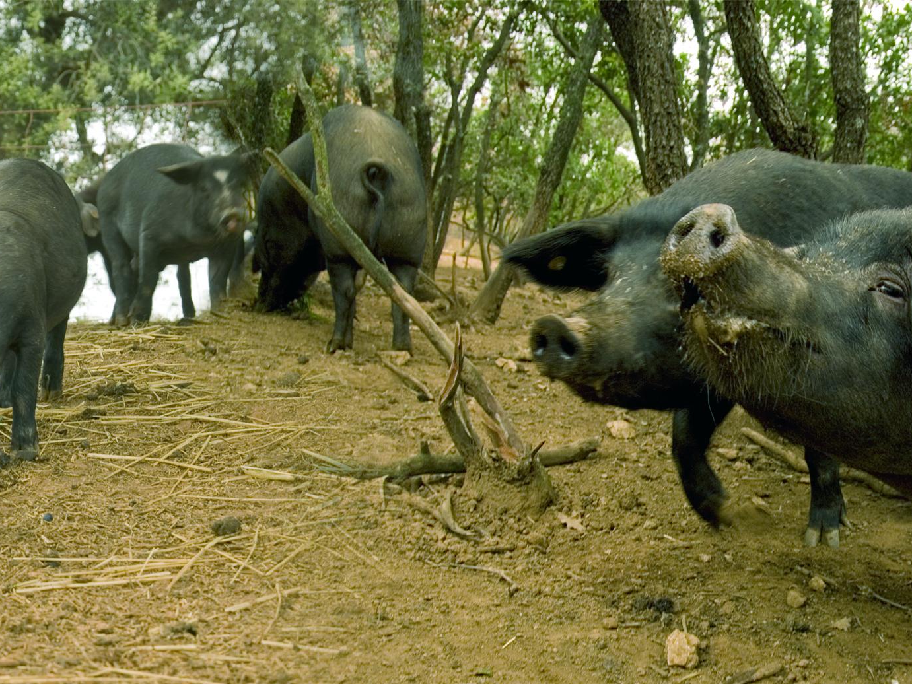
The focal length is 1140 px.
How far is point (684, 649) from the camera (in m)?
3.21
